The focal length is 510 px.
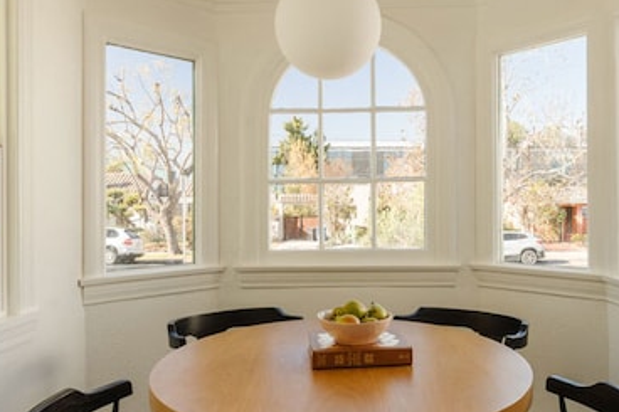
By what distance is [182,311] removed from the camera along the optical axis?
273cm

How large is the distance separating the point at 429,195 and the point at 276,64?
43.7 inches

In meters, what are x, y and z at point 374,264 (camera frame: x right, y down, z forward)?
(0.36, 0.32, 2.76)

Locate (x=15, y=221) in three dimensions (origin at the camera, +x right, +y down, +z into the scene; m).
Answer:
(-1.10, 0.06, 2.04)

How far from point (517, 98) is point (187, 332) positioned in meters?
1.97

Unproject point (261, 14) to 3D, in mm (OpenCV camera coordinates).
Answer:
(-253, -1051, 2828)

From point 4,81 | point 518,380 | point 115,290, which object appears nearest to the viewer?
point 518,380

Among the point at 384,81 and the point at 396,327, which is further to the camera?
the point at 384,81

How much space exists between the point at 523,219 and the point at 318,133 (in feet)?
3.94

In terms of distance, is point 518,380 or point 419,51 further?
point 419,51

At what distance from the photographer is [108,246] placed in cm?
261

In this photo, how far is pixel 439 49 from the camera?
2.71 meters

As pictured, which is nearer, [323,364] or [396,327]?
[323,364]

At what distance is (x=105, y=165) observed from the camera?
2.57m

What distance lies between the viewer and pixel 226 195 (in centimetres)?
286

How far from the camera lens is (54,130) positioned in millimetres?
2276

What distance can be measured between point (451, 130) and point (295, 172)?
0.89 m

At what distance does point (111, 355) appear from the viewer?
2.53 meters

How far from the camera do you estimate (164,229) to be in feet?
9.01

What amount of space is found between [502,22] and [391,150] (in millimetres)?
878

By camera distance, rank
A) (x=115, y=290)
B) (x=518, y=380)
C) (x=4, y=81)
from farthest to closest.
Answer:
(x=115, y=290) → (x=4, y=81) → (x=518, y=380)

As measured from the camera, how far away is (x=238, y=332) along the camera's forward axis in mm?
2054

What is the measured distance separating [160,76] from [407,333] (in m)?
1.82
